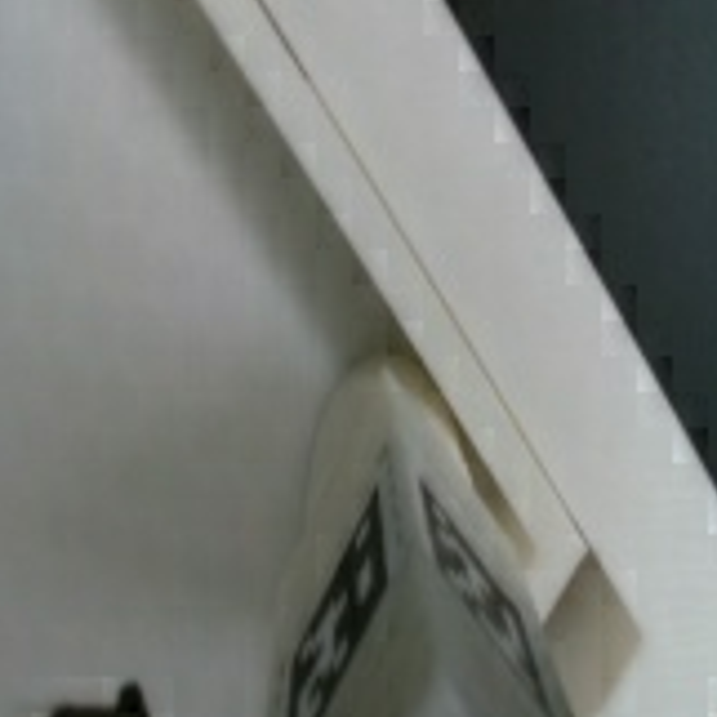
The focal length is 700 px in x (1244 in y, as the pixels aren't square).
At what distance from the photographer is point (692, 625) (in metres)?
0.131

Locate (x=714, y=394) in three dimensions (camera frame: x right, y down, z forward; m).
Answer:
(0.081, 0.005, 0.156)

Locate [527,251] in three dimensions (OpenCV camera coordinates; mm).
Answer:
(29, -10, 121)

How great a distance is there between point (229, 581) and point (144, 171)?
5.2cm

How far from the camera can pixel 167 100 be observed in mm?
143

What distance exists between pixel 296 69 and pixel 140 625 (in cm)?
8.0

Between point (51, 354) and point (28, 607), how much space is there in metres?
0.032

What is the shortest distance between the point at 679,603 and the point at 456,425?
0.046 metres

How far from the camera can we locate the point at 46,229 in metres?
0.145

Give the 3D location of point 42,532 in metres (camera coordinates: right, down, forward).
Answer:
(-0.067, 0.021, 0.153)

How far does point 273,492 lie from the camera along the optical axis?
0.501ft

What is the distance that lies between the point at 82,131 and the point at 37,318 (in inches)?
0.93

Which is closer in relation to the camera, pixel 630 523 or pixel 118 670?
pixel 630 523

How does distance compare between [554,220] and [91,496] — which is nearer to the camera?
[554,220]

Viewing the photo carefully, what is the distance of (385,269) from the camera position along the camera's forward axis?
0.398 ft

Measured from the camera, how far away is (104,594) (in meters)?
0.155

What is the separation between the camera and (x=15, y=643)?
0.155 m

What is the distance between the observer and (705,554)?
0.424 ft

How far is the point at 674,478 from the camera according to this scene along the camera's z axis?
12.7cm

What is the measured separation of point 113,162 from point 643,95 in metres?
0.110

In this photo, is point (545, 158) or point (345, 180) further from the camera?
point (545, 158)
